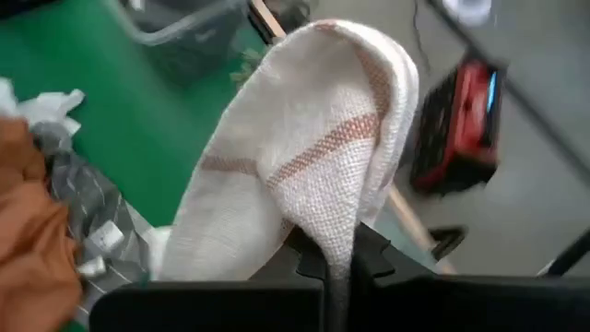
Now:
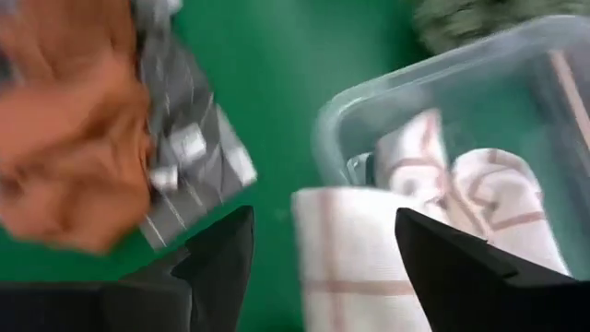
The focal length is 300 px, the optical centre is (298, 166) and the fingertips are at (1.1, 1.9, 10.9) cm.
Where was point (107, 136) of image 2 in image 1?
[35, 248]
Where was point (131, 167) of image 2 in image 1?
[61, 267]
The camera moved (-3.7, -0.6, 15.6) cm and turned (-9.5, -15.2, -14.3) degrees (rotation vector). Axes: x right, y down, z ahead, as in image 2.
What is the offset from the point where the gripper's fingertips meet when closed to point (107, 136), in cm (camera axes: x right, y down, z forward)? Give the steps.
In image 1: (35, 248)
Lens distortion: small
Corrected for the turn = (35, 248) rotated by (9.5, 15.2, 14.3) degrees = (149, 141)
Shift in x = 149 - 107 = 42 px
Pixels from centre = 149 - 298 = -149 px
Depth = (focal length * move right - pixels from centre * move ahead) / shift = (300 * (-3.7) - (-149) * 15.6) / 42 = (-1110 - (-2324.4)) / 42 = 1214.4 / 42 = 28.9 cm
Right of the camera: about -18.6 cm
Down from the camera: about -3.0 cm
Offset = (right, down, depth) - fingertips = (-18.6, -3.0, 28.9) - (1.1, 1.9, 10.9) = (-19.7, -4.9, 18.0) cm
Would the fingertips close on that exact spot? no
